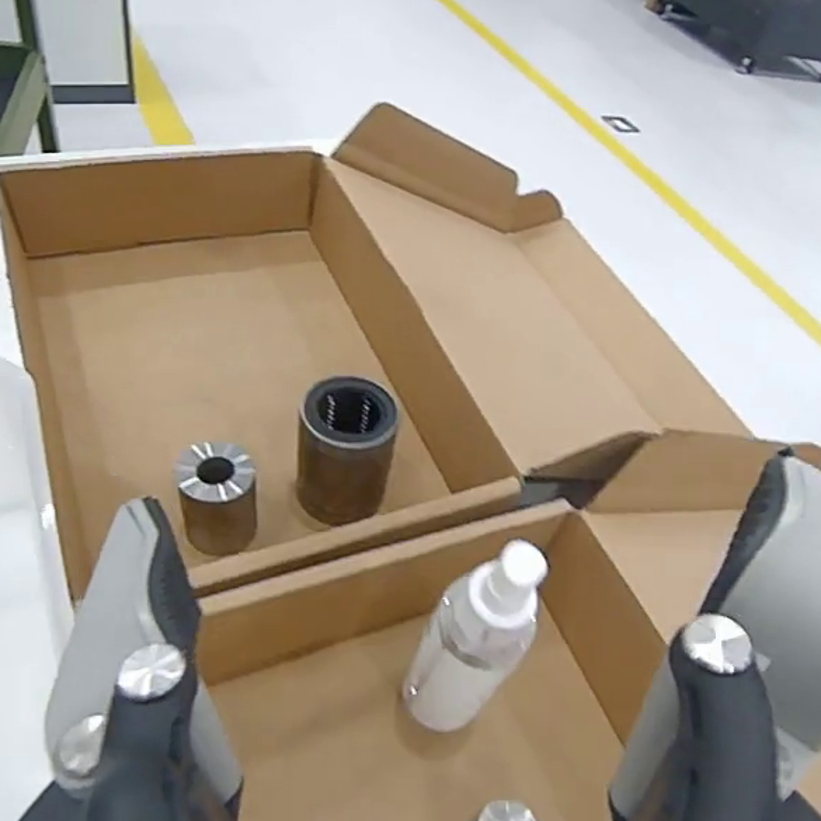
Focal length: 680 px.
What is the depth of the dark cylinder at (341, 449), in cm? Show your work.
True size: about 4.8 cm
Edges: (297, 447), (391, 453)
Apparent size = sqrt((391 - 297)^2 + (453 - 447)^2) = 94 px
Distance from the camera = focal length * true size / apparent size = 680 * 4.8 / 94 = 34.7 cm
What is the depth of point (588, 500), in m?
0.354
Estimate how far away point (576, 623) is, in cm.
36.4
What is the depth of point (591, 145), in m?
2.160
